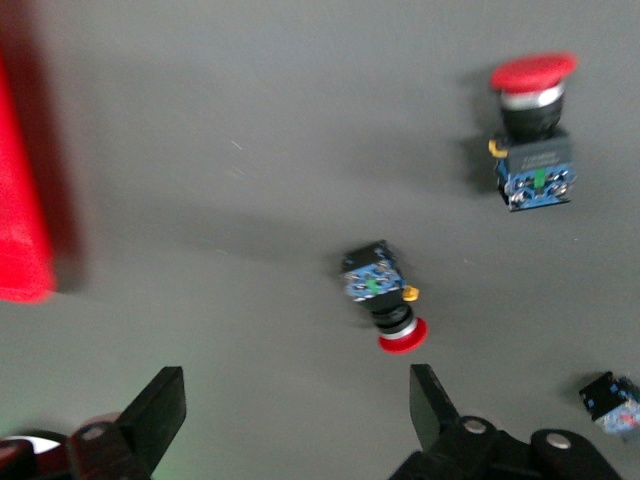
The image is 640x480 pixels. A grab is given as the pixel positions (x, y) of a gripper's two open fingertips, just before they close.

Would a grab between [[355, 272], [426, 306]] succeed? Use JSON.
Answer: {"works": false, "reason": "finger_hits_object"}

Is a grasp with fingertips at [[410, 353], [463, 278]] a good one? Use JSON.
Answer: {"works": false, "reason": "slips"}

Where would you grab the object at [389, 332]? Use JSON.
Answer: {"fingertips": [[353, 307], [434, 275]]}

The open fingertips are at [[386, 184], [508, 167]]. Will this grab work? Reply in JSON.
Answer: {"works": false, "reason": "finger_hits_object"}

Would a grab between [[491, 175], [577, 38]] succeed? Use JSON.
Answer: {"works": false, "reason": "finger_hits_object"}

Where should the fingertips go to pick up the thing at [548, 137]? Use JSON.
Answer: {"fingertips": [[468, 142], [583, 128]]}

